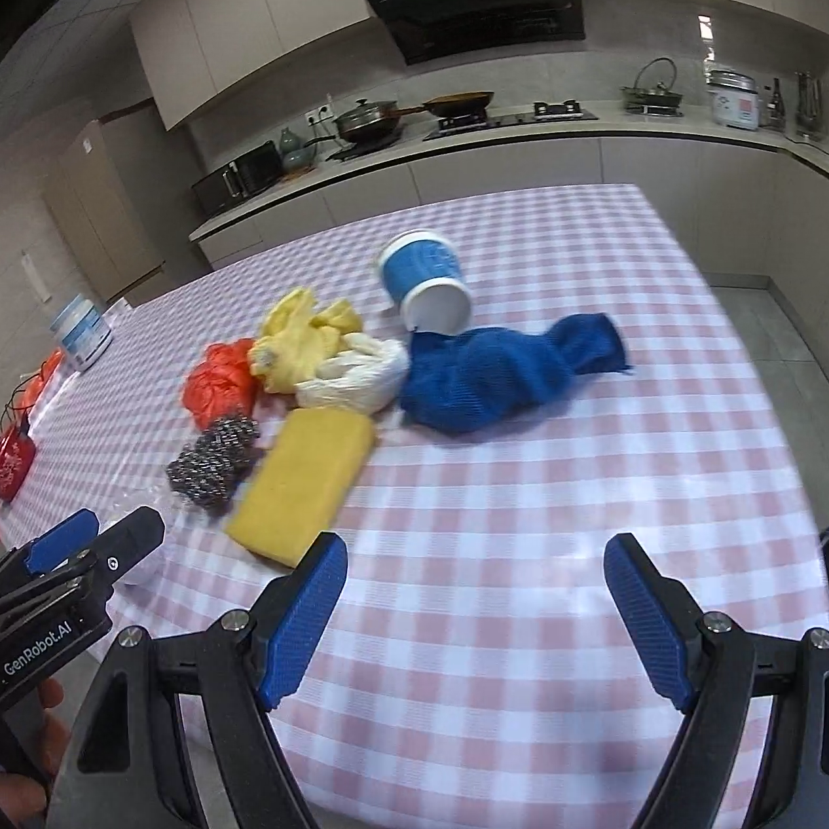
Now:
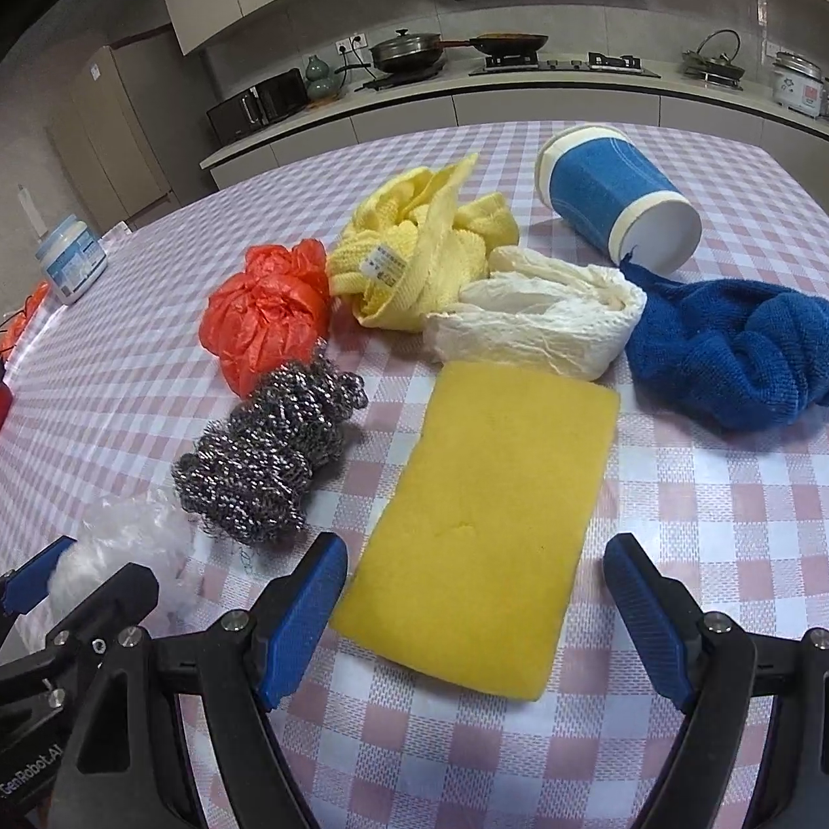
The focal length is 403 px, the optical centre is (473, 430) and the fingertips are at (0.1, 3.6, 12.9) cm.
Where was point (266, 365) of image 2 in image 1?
[214, 417]
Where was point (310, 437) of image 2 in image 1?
[232, 452]
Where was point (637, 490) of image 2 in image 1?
[385, 471]
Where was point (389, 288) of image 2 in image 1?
[272, 371]
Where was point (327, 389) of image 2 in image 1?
[240, 428]
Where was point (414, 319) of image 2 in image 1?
[291, 387]
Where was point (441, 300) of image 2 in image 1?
[306, 374]
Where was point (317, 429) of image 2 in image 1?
[235, 449]
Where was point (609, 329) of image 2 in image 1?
[364, 382]
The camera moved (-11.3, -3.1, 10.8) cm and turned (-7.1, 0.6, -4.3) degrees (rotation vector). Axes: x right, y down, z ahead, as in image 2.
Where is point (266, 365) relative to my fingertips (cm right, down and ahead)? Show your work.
Same point in image 1: (214, 417)
Lens distortion: too large to triangulate
Estimated depth ≈ 15.4 cm
Right of the camera ≈ -8.8 cm
Down from the camera ≈ -2.8 cm
Offset = (right, down, depth) − fingertips = (-8.8, -2.8, 15.4) − (0.1, 3.6, 12.9) = (-8.9, -6.4, 2.5) cm
Is that point where the fingertips would close? no
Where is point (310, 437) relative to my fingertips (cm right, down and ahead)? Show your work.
Same point in image 1: (232, 452)
Lens distortion: too large to triangulate
Estimated depth ≈ 13.3 cm
Right of the camera ≈ -5.7 cm
Down from the camera ≈ 0.2 cm
Offset = (right, down, depth) − fingertips = (-5.7, 0.2, 13.3) − (0.1, 3.6, 12.9) = (-5.8, -3.4, 0.4) cm
Is that point where the fingertips would close? no
